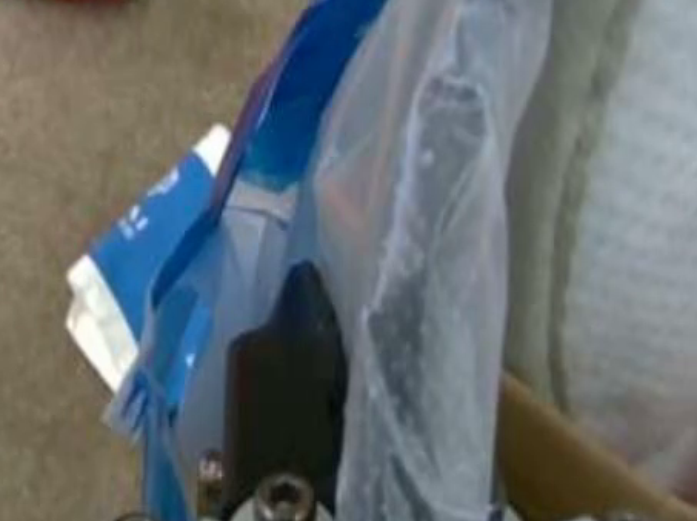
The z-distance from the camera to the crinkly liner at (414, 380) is 9.3 centimeters.
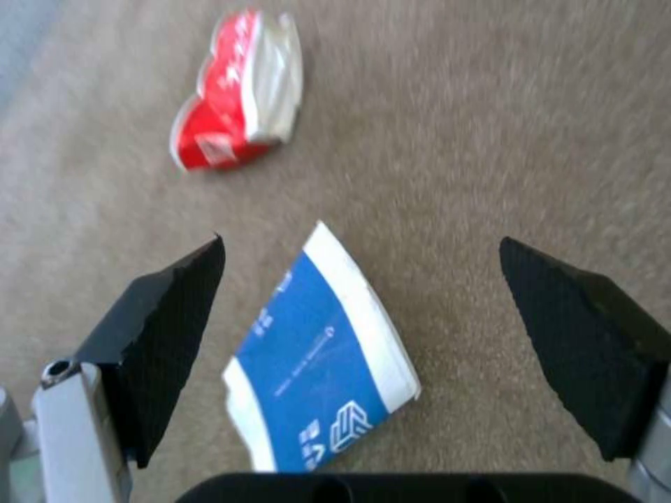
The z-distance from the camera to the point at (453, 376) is 19.8 centimeters.
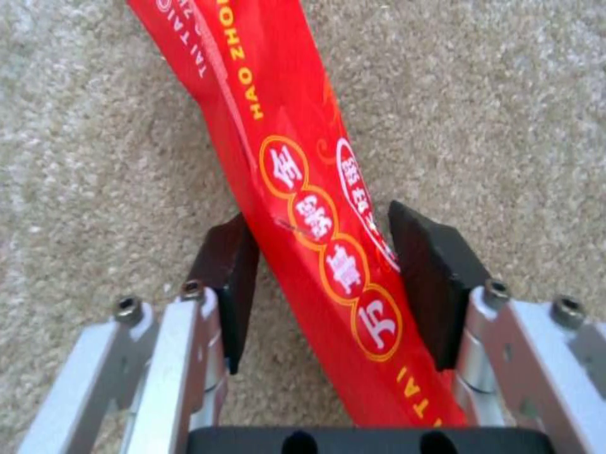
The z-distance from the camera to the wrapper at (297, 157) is 11.3 centimeters.
